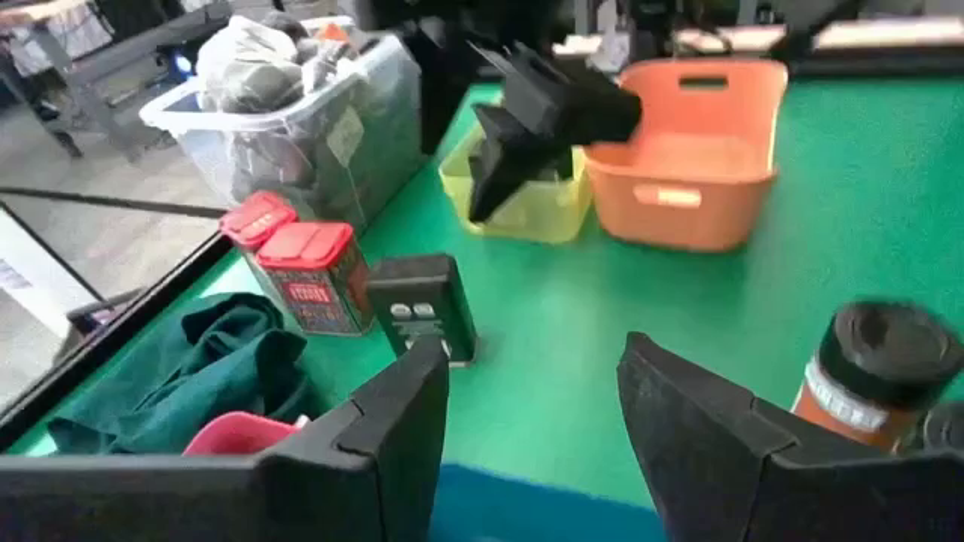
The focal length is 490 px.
Query: Turn this picture through a full turn: is the teal cloth at x=216, y=375 then on the left or right of it? Answer in JSON.
Result: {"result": "left"}
Query: With x growing to the right, is centre_x minus the teal cloth at x=216, y=375's x greater than zero? Answer in JSON.
Result: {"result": "yes"}
